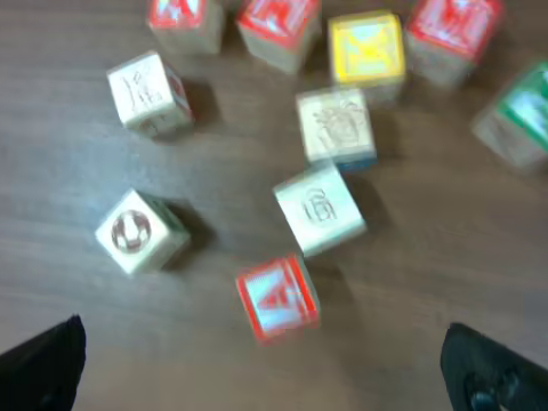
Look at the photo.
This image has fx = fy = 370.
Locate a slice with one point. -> Slice not visible
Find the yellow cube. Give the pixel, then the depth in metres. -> (367, 47), 0.173 m
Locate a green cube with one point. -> (547, 109)
